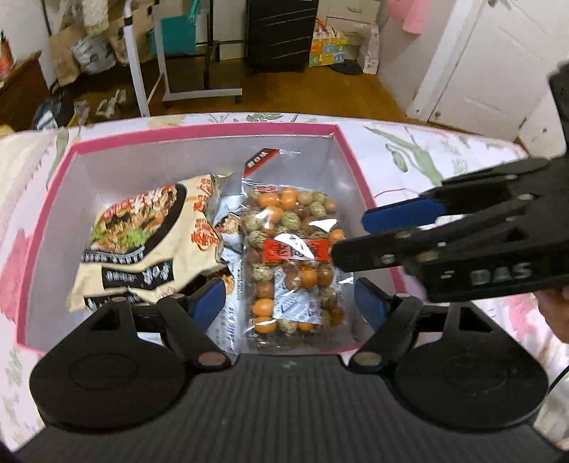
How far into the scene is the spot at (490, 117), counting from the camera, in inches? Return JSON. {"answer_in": 47.7}
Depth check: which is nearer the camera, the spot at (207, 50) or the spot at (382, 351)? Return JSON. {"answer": "spot at (382, 351)"}
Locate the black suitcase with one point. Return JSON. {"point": [280, 32]}
